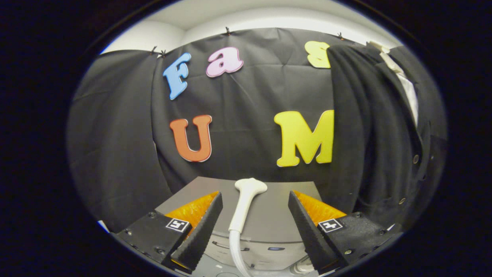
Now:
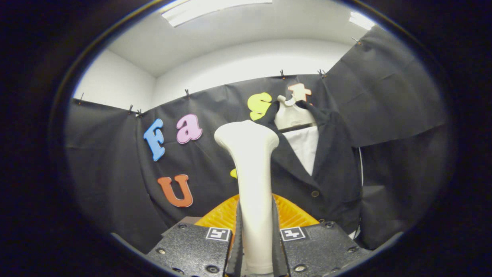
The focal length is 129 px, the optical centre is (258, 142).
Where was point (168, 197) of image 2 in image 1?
[179, 148]
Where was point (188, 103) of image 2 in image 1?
[228, 39]
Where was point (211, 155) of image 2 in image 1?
[251, 92]
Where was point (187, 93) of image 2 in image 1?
[228, 30]
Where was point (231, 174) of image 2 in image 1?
[276, 118]
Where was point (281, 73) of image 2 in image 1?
[339, 35]
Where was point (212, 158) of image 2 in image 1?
[252, 96]
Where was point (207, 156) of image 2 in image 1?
[246, 93]
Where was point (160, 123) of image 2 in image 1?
[187, 57]
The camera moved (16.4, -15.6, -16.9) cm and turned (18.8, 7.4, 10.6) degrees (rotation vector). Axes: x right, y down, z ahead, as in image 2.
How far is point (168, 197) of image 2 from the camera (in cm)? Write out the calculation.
Match in image 1: (179, 148)
Lens distortion: too large to triangulate
Depth ≈ 71.7 cm
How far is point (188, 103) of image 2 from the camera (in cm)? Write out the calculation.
Match in image 1: (228, 39)
Lens distortion: too large to triangulate
Depth ≈ 87.1 cm
